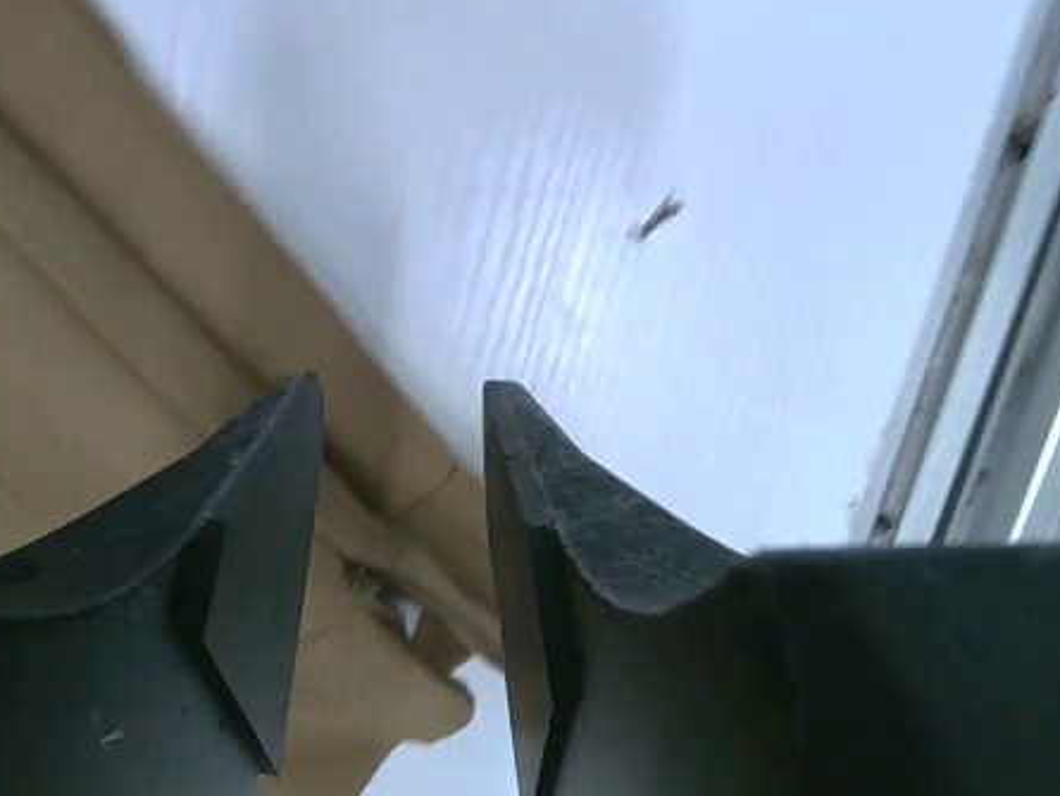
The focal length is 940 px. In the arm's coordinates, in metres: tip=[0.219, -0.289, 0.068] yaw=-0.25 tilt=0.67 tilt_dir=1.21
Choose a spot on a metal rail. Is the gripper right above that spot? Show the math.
Metal rail: at (1049, 187)
Where the gripper would land: (386, 313)
Error right in the image ≈ 0.155 m
Error up in the image ≈ 0.024 m
Image right, in the arm's axes = (cos(yaw), sin(yaw)) = (cos(-0.25), sin(-0.25)) = (0.969, -0.247)
Image up, in the arm's axes = (-sin(yaw), cos(yaw)) = (0.247, 0.969)
Move = error right * image right + error up * image up = 0.155 * (0.969, -0.247) + 0.024 * (0.247, 0.969) = (0.156, -0.015) m
Goal = tip + move = (0.219, -0.289) + (0.156, -0.015) = (0.375, -0.304) m
Distance to move = sqrt(0.156^2 + (-0.015)^2) = 0.157 m
Lined up (within 0.02 m)? 0.157 >= 0.02, so no
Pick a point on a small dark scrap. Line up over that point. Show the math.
Small dark scrap: at (656, 215)
Where the gripper would land: (386, 313)
Error right in the image ≈ 0.060 m
Error up in the image ≈ 0.020 m
Image right, in the arm's axes = (cos(yaw), sin(yaw)) = (cos(-0.25), sin(-0.25)) = (0.969, -0.247)
Image up, in the arm's axes = (-sin(yaw), cos(yaw)) = (0.247, 0.969)
Move = error right * image right + error up * image up = 0.060 * (0.969, -0.247) + 0.020 * (0.247, 0.969) = (0.063, 0.005) m
Goal = tip + move = (0.219, -0.289) + (0.063, 0.005) = (0.282, -0.284) m
Distance to move = sqrt(0.063^2 + 0.005^2) = 0.063 m
Lined up before moving (within 0.02 m)? 0.063 >= 0.02, so no
